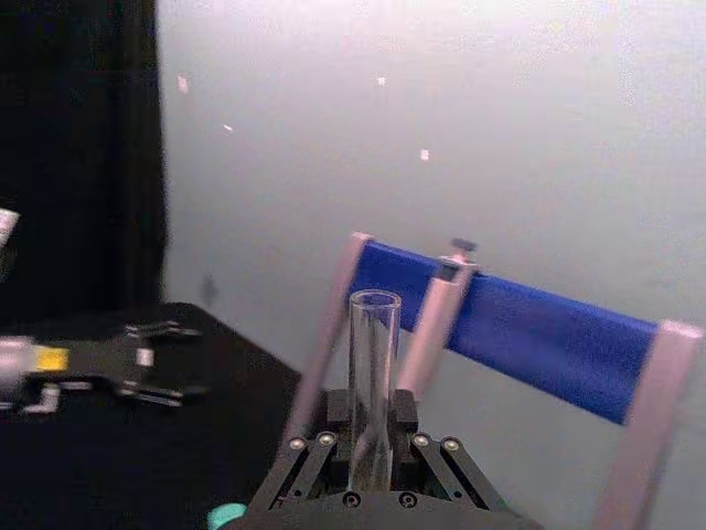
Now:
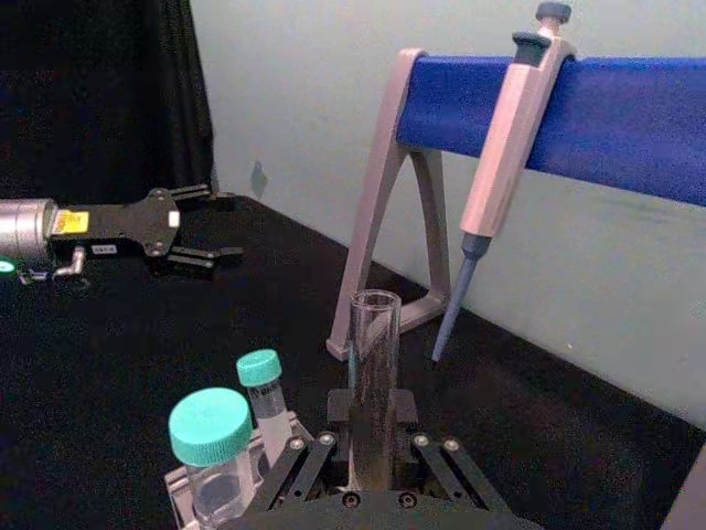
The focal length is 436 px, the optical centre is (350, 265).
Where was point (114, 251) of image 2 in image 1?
[85, 387]
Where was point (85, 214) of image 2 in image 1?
[63, 352]
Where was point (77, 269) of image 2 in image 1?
[50, 408]
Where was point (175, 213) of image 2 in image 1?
[146, 351]
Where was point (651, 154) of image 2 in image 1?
[530, 355]
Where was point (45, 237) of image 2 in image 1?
[24, 375]
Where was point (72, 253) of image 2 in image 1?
[41, 388]
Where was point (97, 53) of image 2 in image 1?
[67, 162]
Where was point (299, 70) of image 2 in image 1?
[261, 206]
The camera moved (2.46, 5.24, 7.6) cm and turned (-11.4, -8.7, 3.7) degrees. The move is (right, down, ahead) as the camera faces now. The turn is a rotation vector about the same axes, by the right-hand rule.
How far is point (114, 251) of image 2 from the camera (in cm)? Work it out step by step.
In image 1: (85, 387)
Lens distortion: small
Corrected for the turn = (85, 387) rotated by (11.4, 8.7, -3.7) degrees = (181, 305)
Disparity in x = 181 - 114 = 67 px
Pixels from centre = 181 - 350 = -169 px
Depth = (focal length × move right - pixels from centre × move ahead) / disparity = (436 × 2.46 - (-169) × 7.6) / 67 = (1072.56 - (-1284.4)) / 67 = 2356.96 / 67 = 35.2 cm
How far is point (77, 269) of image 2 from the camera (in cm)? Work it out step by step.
In image 1: (50, 408)
Lens distortion: small
Corrected for the turn = (50, 408) rotated by (11.4, 8.7, -3.7) degrees = (155, 323)
Disparity in x = 155 - 77 = 78 px
Pixels from centre = 155 - 350 = -195 px
Depth = (focal length × move right - pixels from centre × move ahead) / disparity = (436 × 2.46 - (-195) × 7.6) / 78 = (1072.56 - (-1482)) / 78 = 2554.56 / 78 = 32.8 cm
